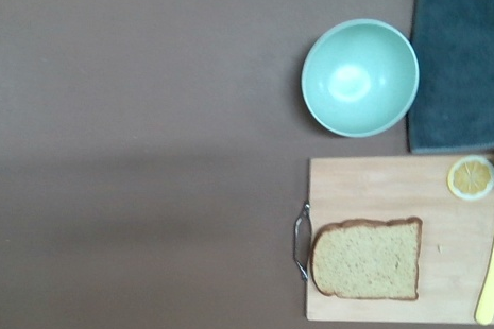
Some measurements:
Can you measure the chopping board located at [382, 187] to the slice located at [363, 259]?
10.0 centimetres
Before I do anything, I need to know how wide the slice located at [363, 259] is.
13.8 centimetres
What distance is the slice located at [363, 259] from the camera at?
55.2 centimetres
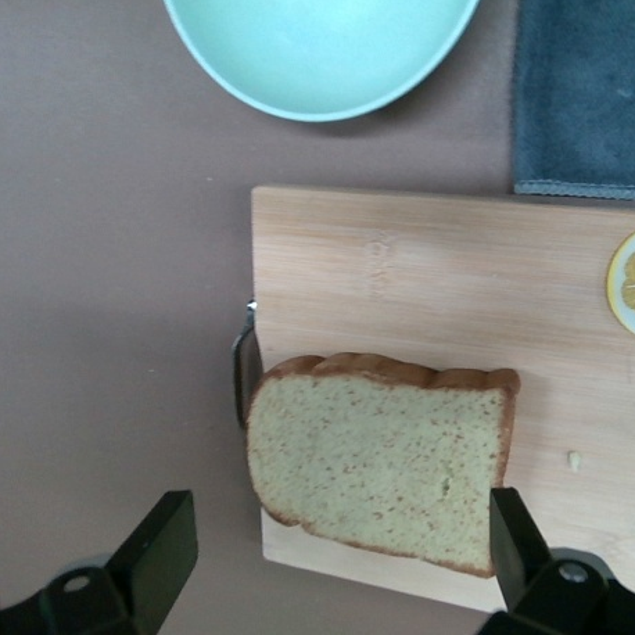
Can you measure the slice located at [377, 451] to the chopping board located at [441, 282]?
9.5 centimetres
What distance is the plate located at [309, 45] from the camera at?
24.0 centimetres
